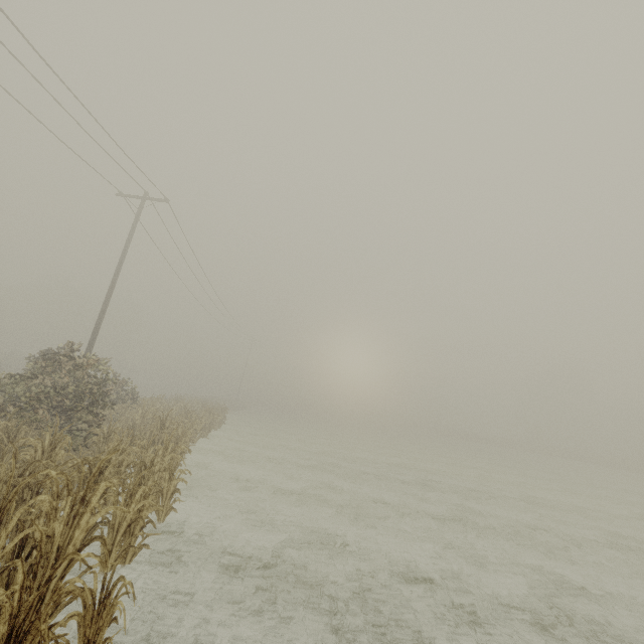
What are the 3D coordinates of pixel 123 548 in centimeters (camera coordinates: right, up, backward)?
(-309, -353, -501)

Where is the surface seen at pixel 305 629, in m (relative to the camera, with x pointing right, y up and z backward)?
(-0.23, -4.31, -4.52)

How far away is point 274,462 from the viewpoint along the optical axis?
1587 cm

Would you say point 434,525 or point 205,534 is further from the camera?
point 434,525

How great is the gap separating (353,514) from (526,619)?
16.2ft

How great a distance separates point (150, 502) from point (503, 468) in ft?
114

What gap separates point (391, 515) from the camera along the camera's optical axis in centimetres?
1016

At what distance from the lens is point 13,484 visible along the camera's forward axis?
490 cm

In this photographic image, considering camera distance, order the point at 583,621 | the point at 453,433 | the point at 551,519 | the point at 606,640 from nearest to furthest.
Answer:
the point at 606,640
the point at 583,621
the point at 551,519
the point at 453,433

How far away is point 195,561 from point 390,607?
3483 mm

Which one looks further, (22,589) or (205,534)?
(205,534)

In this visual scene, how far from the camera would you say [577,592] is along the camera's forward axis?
6.86 metres

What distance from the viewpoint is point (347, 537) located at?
7.94m

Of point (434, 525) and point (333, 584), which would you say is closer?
point (333, 584)

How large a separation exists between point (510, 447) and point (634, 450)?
59.7 feet

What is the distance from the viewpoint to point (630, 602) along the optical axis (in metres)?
6.76

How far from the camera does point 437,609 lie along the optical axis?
18.0ft

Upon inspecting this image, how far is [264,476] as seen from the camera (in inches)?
505

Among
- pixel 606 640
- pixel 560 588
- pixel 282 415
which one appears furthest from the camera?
pixel 282 415

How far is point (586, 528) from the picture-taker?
11969 millimetres
